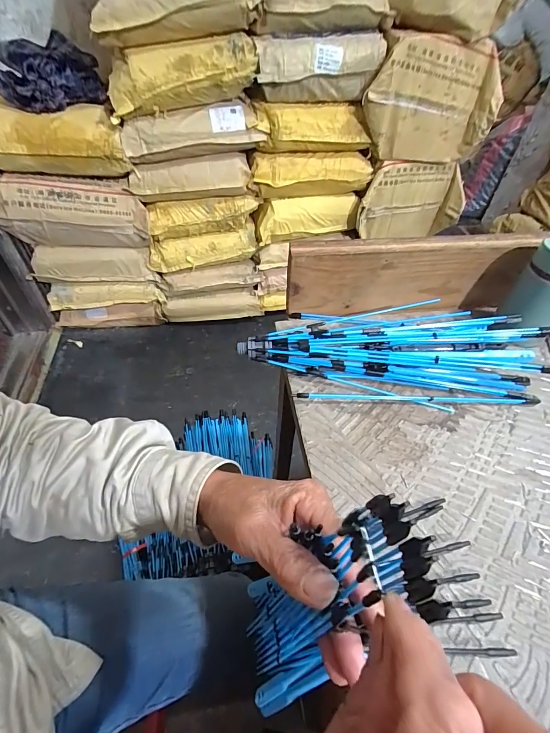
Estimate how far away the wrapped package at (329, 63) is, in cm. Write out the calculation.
Edge pixels: (258, 62), (384, 58)
Real span ≈ 38.2 cm
Apparent span = sqrt((384 - 258)^2 + (62 - 58)^2) = 126 px
Focal length ≈ 350 px
Distance = focal length * real span / apparent span = 350 * 38.2 / 126 = 106.1 cm
